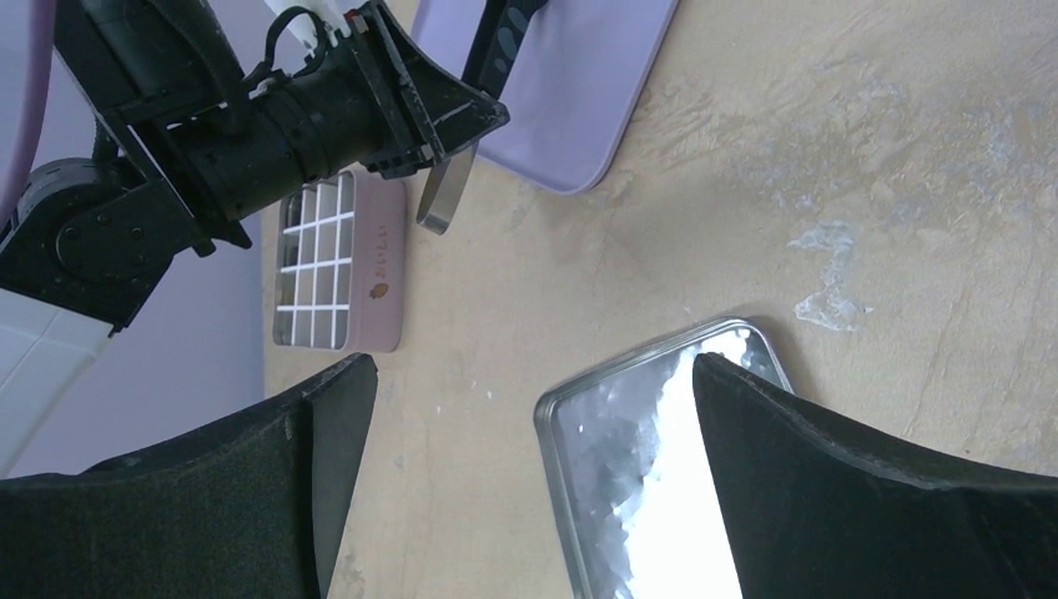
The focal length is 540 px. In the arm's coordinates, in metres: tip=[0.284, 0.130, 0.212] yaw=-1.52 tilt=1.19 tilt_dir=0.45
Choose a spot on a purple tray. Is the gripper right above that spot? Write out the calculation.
Purple tray: pixel (593, 38)
Going straight down, the gripper lands at: (795, 369)
Offset right in the picture ≈ -0.124 m
Offset up in the picture ≈ 0.247 m
Picture right, in the arm's axes = (cos(yaw), sin(yaw)) = (cos(-1.52), sin(-1.52)) = (0.051, -0.999)
Picture up, in the arm's axes = (-sin(yaw), cos(yaw)) = (0.999, 0.051)
Move = offset right · picture right + offset up · picture up = -0.124 · (0.051, -0.999) + 0.247 · (0.999, 0.051) = (0.240, 0.136) m
Target = tip + move = (0.284, 0.130) + (0.240, 0.136) = (0.524, 0.266) m
Distance to move = √(0.240² + 0.136²) = 0.276 m
Lined up (within 0.02 m)? 0.276 ≥ 0.02, so no
